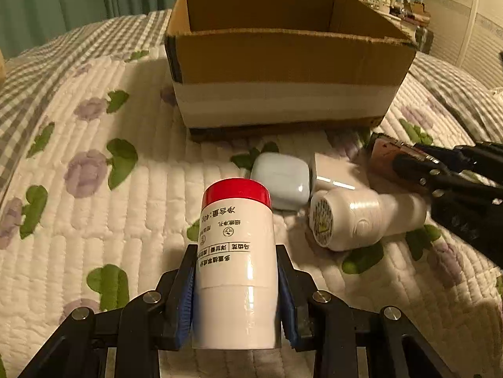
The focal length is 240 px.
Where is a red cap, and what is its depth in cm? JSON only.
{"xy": [236, 190], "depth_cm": 10.5}
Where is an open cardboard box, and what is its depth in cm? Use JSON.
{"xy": [284, 58], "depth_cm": 15.1}
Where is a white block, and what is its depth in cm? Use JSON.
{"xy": [331, 176], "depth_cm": 18.0}
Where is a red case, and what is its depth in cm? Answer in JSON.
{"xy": [386, 152], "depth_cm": 17.4}
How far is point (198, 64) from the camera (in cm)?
15.1
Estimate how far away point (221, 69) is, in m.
0.156
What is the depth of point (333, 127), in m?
0.231
